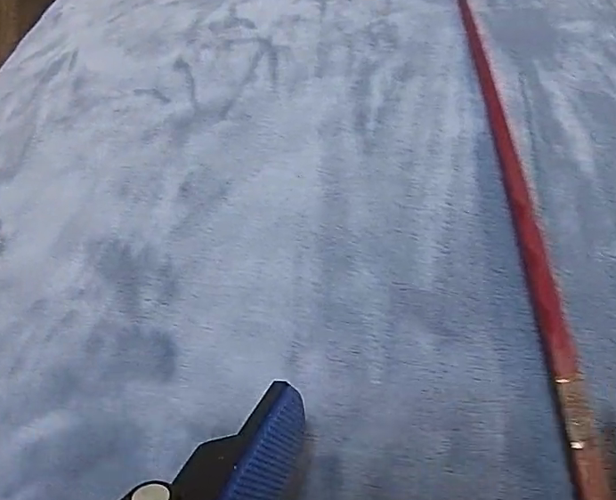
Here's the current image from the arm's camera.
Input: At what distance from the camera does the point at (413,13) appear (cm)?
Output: 23.4 centimeters
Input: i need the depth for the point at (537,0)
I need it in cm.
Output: 22.5 centimeters
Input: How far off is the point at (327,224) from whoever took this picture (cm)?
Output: 17.5 centimeters
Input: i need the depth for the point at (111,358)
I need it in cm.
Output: 16.5 centimeters
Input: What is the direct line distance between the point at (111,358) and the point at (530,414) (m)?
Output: 0.125 meters
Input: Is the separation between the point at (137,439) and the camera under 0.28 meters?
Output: yes
